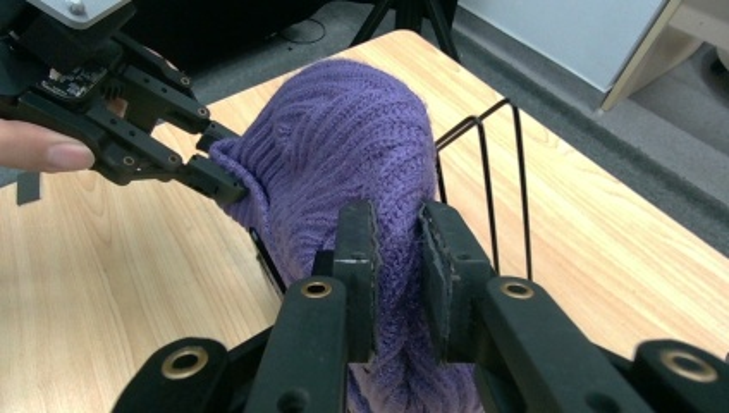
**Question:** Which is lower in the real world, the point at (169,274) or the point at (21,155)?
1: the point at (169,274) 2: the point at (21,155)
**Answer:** 1

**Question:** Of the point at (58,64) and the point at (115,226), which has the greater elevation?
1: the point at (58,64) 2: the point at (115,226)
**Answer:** 1

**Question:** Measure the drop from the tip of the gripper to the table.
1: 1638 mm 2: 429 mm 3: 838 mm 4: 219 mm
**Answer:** 4

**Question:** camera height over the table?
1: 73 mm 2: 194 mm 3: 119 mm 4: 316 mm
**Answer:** 4

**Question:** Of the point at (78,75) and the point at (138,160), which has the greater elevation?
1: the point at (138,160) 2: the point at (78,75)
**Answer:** 2

